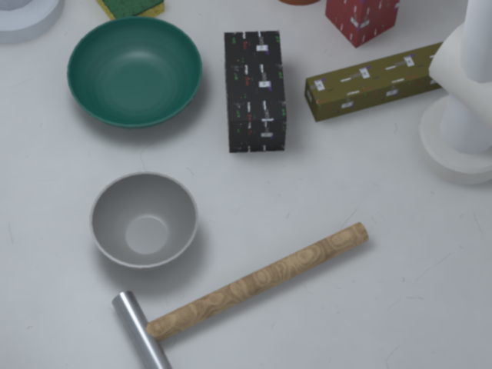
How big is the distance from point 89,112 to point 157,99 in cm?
9.9

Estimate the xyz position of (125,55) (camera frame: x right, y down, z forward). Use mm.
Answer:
(-156, -167, 1492)

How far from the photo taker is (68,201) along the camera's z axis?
54.80 inches

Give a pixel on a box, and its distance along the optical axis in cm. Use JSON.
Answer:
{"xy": [371, 83], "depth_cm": 143.5}

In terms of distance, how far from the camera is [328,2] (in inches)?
59.37

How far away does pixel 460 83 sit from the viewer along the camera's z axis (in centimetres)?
127.8

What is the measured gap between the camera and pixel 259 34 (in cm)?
143.1

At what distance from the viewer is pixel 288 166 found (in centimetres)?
142.0

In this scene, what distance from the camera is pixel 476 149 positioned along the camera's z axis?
4.535ft

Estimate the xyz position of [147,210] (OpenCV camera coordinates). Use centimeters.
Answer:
(-11.8, 3.1, 138.2)

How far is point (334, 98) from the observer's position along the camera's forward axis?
1.423 meters

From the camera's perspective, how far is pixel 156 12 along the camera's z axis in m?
1.525

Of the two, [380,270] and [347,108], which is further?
[347,108]

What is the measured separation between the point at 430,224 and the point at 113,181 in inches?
15.10

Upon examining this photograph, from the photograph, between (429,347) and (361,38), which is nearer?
(429,347)

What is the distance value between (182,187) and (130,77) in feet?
0.675

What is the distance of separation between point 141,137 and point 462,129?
0.395 metres
